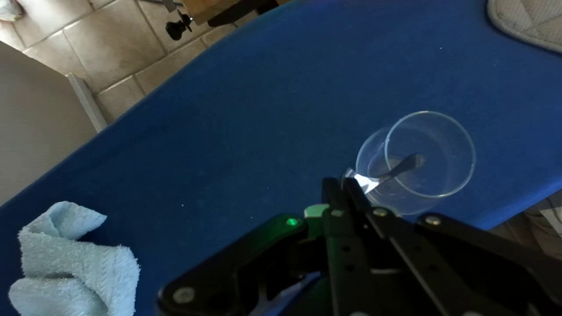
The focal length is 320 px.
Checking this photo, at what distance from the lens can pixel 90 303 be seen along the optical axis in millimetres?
292

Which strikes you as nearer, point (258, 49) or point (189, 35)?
point (258, 49)

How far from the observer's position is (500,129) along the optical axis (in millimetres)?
367

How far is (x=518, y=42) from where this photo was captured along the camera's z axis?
384 mm

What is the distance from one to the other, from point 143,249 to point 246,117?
0.597 feet

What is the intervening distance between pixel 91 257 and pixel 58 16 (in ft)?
4.54

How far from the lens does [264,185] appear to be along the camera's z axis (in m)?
0.35

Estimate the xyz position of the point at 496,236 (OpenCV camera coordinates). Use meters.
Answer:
(0.074, 0.027, 0.112)

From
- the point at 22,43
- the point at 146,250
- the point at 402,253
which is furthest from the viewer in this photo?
the point at 22,43

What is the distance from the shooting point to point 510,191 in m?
0.36

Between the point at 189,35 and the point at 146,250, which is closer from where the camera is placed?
the point at 146,250

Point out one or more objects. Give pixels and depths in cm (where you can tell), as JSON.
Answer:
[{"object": "spoon", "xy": [391, 173]}, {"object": "crumpled white cloth", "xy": [83, 267], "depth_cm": 29.2}]

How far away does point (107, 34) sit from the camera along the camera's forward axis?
4.197 ft

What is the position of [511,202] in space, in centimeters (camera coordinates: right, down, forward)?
(25.1, 4.8, 35.4)

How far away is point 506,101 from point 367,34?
0.583ft

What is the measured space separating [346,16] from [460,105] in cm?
17.1

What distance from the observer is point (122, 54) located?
4.186ft

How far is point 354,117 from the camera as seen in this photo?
14.47 inches
